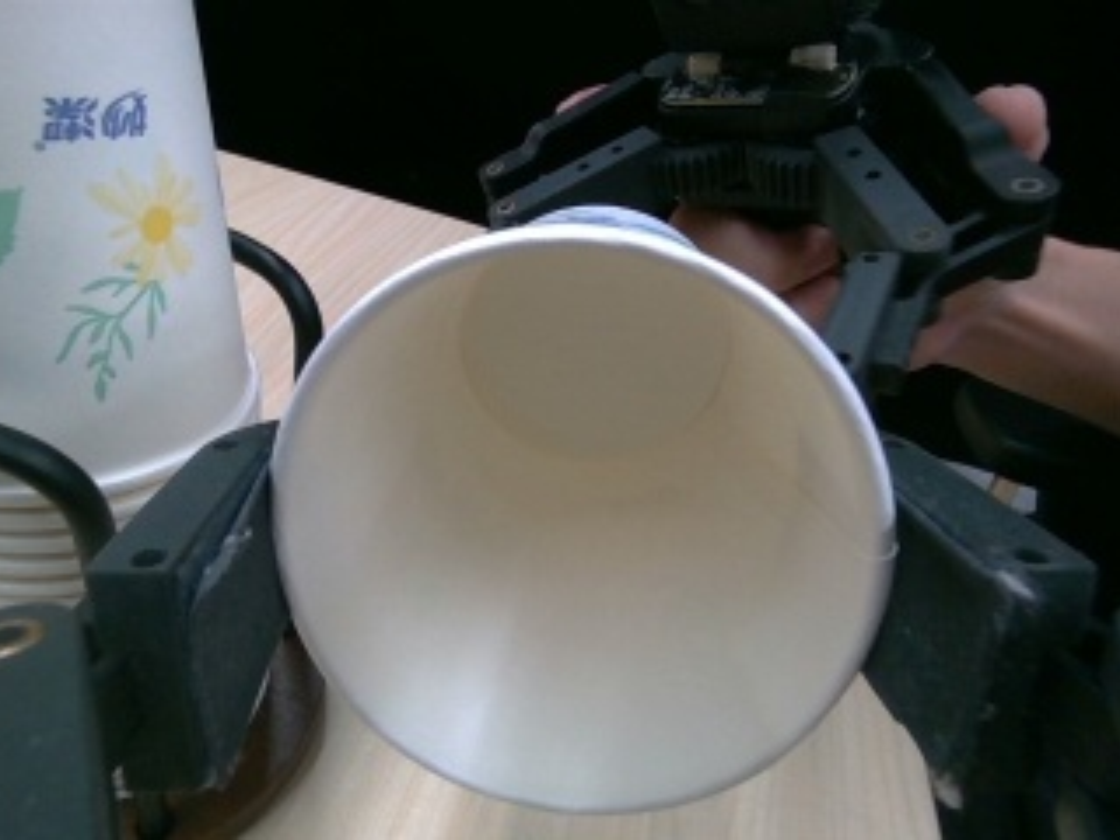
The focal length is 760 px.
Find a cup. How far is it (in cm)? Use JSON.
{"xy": [582, 526], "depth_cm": 12.1}
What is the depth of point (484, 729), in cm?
9.1
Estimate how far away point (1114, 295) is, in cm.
27.3
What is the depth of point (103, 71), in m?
0.104
